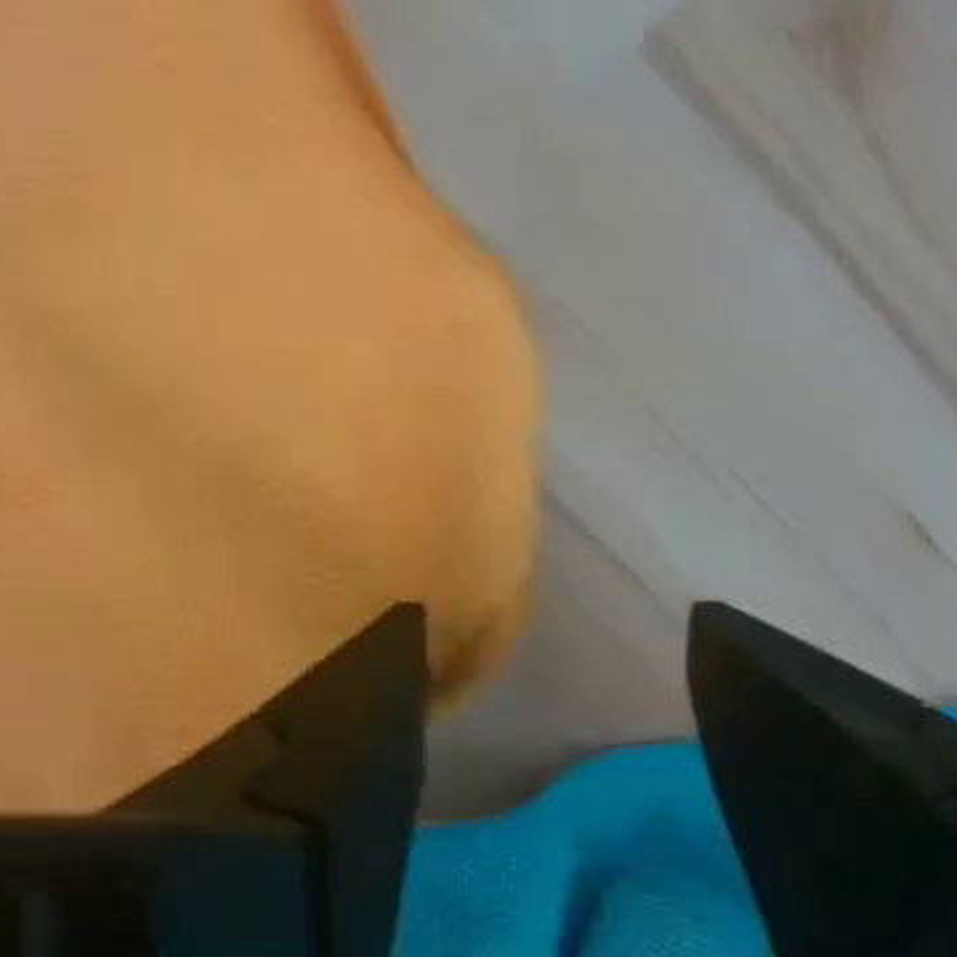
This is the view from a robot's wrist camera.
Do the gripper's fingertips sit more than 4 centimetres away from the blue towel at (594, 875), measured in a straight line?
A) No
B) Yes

B

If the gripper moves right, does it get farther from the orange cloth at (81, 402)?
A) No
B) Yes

B

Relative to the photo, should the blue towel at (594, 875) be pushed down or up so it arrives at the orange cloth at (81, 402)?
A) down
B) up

B

